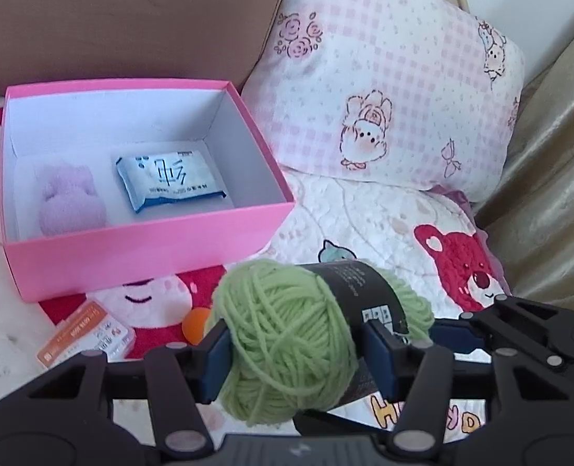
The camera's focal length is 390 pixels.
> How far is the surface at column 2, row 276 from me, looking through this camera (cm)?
31.7
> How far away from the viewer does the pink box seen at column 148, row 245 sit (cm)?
33.7
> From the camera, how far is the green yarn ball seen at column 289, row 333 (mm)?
135
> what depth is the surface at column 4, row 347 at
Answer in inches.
11.0
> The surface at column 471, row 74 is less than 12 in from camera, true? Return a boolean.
False
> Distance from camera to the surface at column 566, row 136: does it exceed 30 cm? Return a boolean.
True
